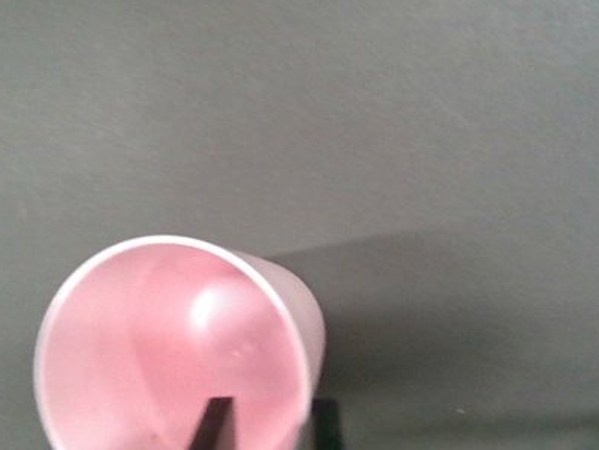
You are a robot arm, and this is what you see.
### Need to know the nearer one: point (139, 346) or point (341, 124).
point (139, 346)

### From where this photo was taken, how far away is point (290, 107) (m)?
about 0.223 metres

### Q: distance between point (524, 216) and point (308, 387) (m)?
about 0.109 metres

